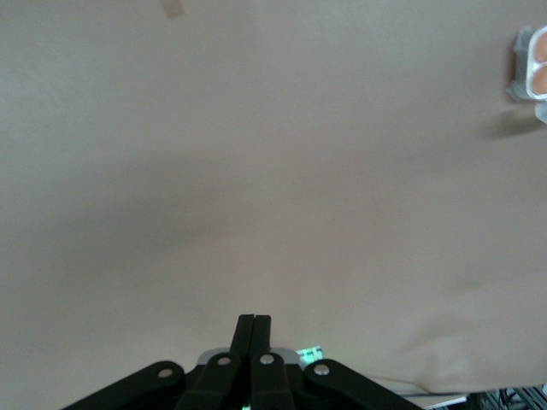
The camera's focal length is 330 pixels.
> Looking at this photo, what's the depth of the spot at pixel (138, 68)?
Approximately 46.0 centimeters.
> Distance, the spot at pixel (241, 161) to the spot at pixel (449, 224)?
Somewhere around 38.4 centimeters.
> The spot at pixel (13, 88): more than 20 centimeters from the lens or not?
yes
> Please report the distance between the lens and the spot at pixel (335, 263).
Somewhere near 60.1 centimeters.
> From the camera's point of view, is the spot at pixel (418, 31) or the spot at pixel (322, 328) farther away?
The spot at pixel (322, 328) sits farther back.
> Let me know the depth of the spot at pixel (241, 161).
52.0 centimeters or so.
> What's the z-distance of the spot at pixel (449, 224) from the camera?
It's 58.9 centimeters away.
